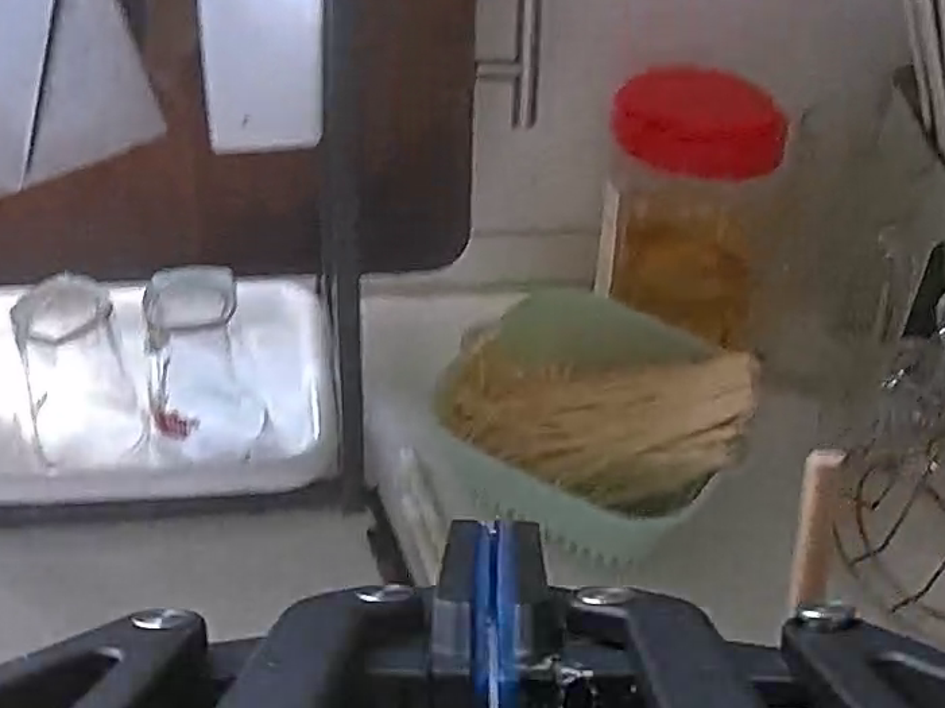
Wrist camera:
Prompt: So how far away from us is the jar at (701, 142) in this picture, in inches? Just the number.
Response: 20

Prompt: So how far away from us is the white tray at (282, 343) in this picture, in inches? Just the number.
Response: 23

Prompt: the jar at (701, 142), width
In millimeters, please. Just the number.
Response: 85

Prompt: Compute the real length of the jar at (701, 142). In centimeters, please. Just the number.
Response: 14

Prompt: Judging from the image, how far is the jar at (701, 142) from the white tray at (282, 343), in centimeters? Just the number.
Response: 26

